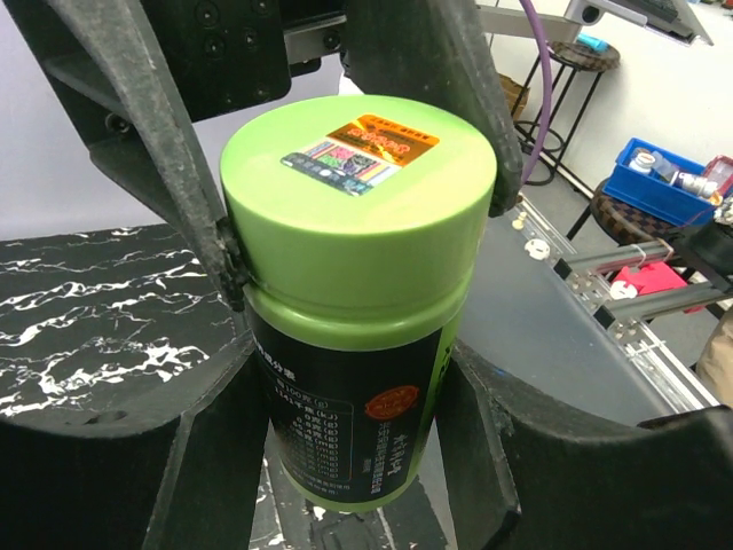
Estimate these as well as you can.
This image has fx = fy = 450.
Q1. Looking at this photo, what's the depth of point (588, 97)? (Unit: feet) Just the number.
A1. 7.7

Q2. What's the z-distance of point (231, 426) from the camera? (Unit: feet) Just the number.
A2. 0.3

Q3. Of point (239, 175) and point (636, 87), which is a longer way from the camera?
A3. point (636, 87)

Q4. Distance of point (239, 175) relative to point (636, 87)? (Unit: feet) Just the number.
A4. 8.7

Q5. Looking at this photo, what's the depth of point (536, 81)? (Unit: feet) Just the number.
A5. 8.5

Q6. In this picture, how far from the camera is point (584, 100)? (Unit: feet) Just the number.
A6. 7.8

